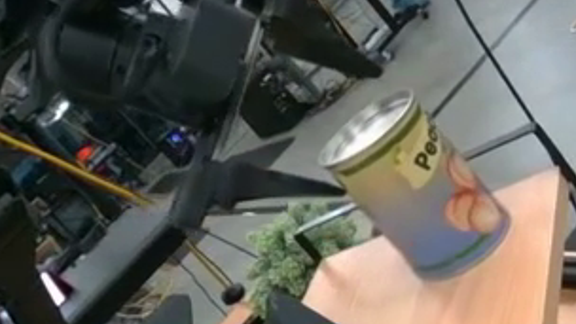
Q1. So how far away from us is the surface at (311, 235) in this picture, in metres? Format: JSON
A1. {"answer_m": 0.673}

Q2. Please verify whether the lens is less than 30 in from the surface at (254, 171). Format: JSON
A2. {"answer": true}

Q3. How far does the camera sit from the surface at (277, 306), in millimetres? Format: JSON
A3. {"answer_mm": 102}

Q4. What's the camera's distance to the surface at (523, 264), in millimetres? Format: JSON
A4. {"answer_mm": 358}

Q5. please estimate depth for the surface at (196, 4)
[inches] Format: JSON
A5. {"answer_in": 12.8}

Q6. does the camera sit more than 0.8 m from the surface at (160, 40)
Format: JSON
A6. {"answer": false}

